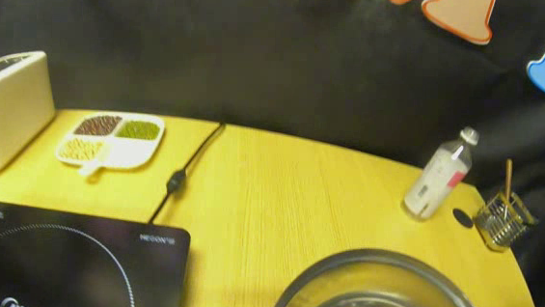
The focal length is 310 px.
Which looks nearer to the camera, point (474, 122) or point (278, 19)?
point (278, 19)

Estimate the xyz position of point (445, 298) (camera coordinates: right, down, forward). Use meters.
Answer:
(0.199, 0.163, 0.268)

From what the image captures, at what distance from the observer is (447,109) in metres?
0.54

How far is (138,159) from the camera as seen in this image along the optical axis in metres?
0.42

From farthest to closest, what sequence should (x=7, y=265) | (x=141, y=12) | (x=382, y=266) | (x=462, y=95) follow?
1. (x=462, y=95)
2. (x=141, y=12)
3. (x=382, y=266)
4. (x=7, y=265)

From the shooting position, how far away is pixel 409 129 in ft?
1.88

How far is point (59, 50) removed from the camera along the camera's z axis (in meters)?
0.47

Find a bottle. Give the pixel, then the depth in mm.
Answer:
(440, 173), 427 mm

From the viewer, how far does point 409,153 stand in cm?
61.1

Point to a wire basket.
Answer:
(503,216)

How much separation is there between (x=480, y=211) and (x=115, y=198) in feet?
2.16

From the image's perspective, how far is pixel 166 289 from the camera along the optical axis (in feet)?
0.72

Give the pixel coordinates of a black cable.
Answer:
(179, 175)

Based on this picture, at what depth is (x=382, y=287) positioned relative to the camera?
0.29m

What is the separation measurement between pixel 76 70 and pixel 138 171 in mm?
300

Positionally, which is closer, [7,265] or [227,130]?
[7,265]

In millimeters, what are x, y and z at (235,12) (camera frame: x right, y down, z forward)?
(-48, -264, 448)

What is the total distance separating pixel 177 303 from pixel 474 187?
74.1 cm

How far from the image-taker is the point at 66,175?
0.38m

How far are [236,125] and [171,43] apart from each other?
213mm
